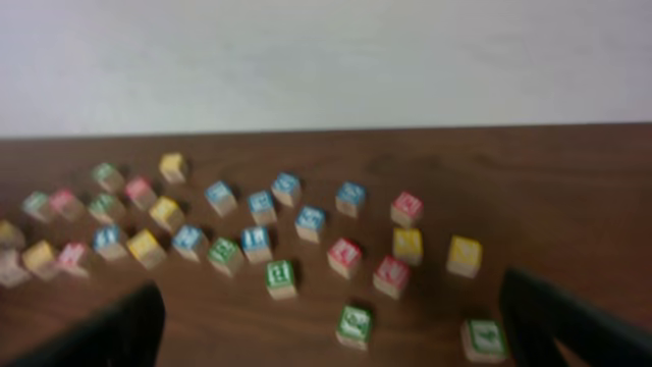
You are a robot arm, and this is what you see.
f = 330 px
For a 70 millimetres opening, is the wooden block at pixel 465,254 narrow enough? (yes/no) yes
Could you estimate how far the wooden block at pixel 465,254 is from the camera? 15.0 inches
